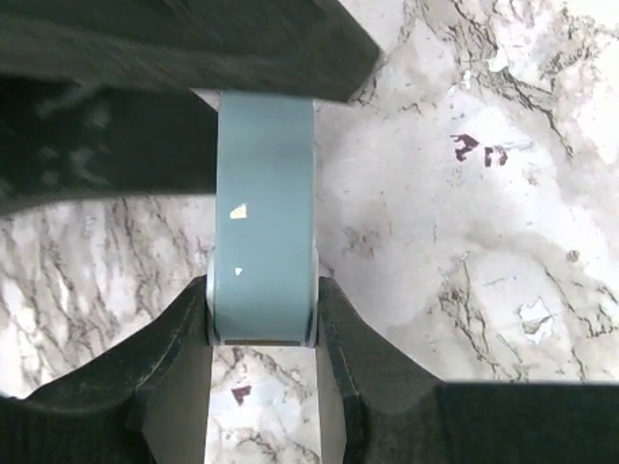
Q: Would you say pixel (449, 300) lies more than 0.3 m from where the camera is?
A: Nope.
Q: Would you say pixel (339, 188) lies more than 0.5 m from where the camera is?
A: Nope.
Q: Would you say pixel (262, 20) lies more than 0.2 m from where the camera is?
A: Nope.
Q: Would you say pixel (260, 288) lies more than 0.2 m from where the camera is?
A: Nope.
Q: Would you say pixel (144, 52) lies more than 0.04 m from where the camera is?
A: Yep.
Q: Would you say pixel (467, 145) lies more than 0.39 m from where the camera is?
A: Nope.
